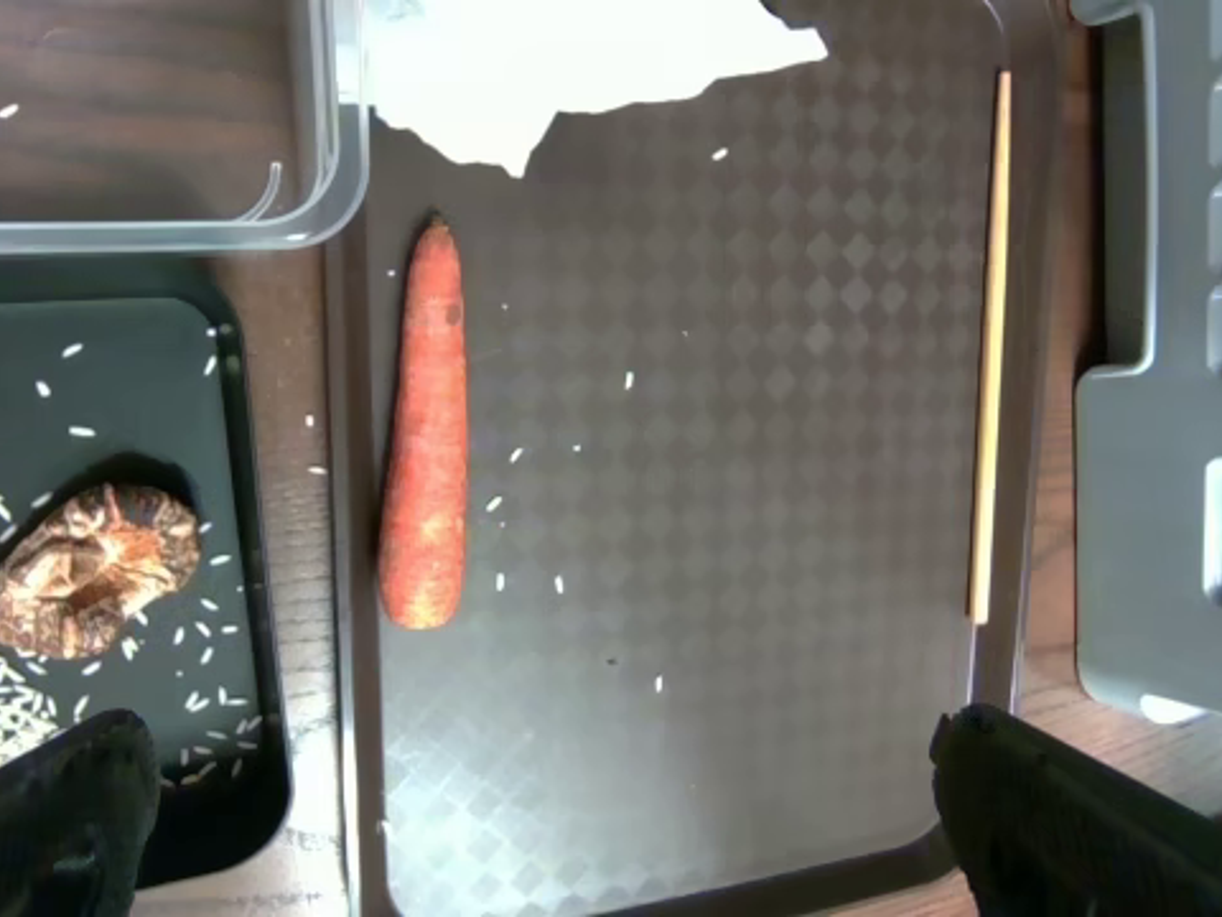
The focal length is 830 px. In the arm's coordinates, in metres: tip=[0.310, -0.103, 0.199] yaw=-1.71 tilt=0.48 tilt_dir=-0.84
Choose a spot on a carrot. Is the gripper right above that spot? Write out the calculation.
Carrot: at (426, 495)
Going straight down, the gripper lands at: (363, 501)
Offset right in the picture ~ 0.019 m
Offset up in the picture ~ 0.004 m
Picture right, in the arm's axes = (cos(yaw), sin(yaw)) = (cos(-1.71), sin(-1.71)) = (-0.139, -0.990)
Picture up, in the arm's axes = (-sin(yaw), cos(yaw)) = (0.990, -0.139)
Move = offset right * picture right + offset up * picture up = 0.019 * (-0.139, -0.990) + 0.004 * (0.990, -0.139) = (0.001, -0.019) m
Goal = tip + move = (0.310, -0.103) + (0.001, -0.019) = (0.311, -0.122) m
Length of the move = sqrt(0.001**2 + (-0.019)**2) = 0.019 m
Lined up (within 0.02 m)? 0.019 < 0.02, so yes
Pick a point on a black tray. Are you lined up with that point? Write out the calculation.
Black tray: at (635, 747)
Going straight down, the gripper lands at: (363, 501)
Offset right in the picture ~ 0.108 m
Offset up in the picture ~ -0.105 m
Picture right, in the arm's axes = (cos(yaw), sin(yaw)) = (cos(-1.71), sin(-1.71)) = (-0.139, -0.990)
Picture up, in the arm's axes = (-sin(yaw), cos(yaw)) = (0.990, -0.139)
Move = offset right * picture right + offset up * picture up = 0.108 * (-0.139, -0.990) + (-0.105) * (0.990, -0.139) = (-0.119, -0.092) m
Goal = tip + move = (0.310, -0.103) + (-0.119, -0.092) = (0.191, -0.195) m
Length of the move = sqrt((-0.119)**2 + (-0.092)**2) = 0.150 m
Lined up (within 0.02 m)? 0.150 >= 0.02, so no
